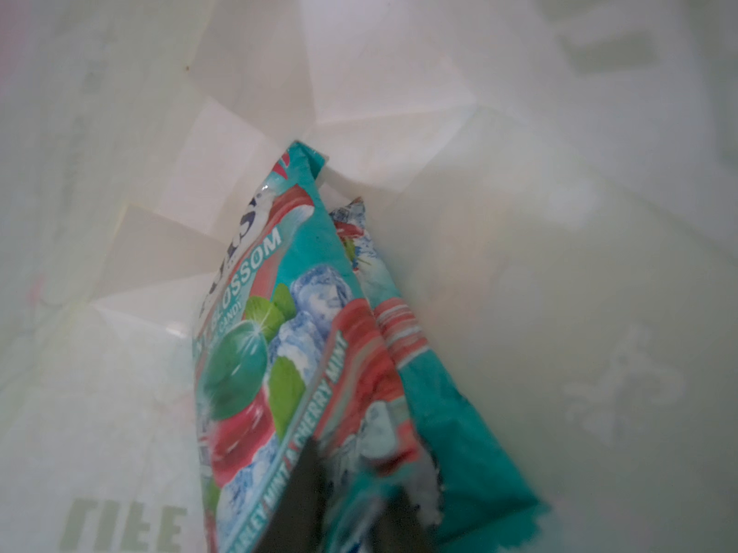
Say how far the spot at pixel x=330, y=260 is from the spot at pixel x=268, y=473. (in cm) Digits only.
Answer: 7.3
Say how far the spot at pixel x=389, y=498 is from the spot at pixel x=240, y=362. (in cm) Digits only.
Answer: 8.3
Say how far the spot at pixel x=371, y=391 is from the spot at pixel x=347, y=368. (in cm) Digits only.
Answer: 1.1
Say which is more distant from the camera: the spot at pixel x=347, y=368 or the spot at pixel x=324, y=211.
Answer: spot at pixel x=324, y=211
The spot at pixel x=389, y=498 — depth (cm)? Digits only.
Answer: 7.0
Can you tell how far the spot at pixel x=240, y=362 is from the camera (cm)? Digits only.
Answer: 12.7
